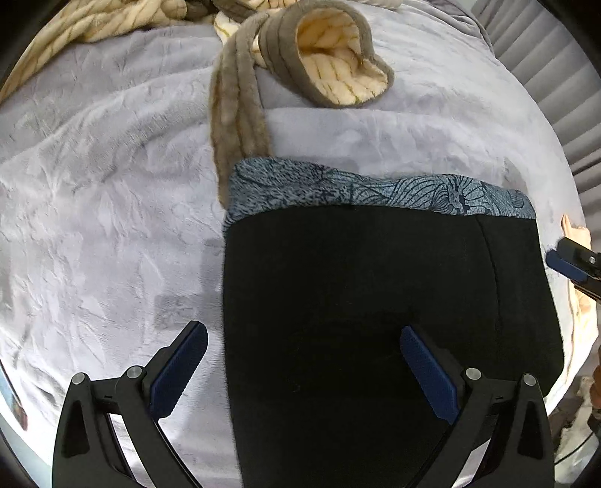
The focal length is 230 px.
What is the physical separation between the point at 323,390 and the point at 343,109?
0.186 m

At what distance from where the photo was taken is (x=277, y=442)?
0.095 meters

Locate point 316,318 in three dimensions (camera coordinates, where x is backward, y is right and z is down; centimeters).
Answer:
(-11.8, 1.0, 3.6)

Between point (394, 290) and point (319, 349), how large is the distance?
55mm

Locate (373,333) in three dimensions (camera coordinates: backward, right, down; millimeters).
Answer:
(-118, 42, 46)

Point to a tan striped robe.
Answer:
[330,71]

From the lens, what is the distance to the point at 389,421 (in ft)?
0.332

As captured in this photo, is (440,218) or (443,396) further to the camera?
(440,218)

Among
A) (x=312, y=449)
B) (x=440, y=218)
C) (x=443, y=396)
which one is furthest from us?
(x=440, y=218)

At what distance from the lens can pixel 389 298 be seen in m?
0.125

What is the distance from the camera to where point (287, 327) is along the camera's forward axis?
0.116m

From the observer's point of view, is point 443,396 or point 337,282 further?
point 337,282

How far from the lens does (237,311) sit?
0.388 ft

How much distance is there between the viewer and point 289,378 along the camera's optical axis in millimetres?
106

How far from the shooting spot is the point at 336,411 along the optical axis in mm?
102

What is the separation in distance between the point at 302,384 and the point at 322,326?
0.033 meters

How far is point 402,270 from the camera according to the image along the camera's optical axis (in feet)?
0.427

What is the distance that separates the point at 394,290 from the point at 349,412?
0.075 meters
